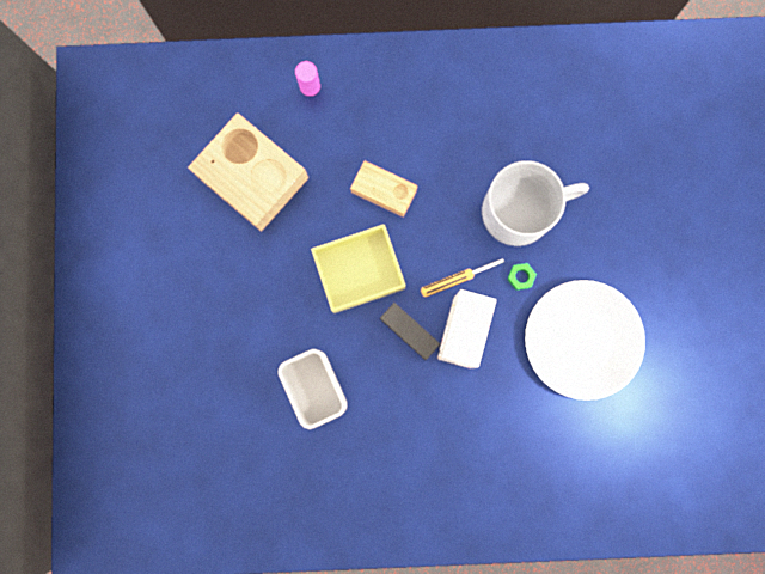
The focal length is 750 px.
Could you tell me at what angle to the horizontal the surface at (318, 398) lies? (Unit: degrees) 0
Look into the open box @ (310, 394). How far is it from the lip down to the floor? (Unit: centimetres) 4.0
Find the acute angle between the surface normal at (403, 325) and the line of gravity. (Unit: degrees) 0
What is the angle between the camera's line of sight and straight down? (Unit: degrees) 7
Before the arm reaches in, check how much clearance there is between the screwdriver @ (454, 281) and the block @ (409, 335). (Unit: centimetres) 3.4
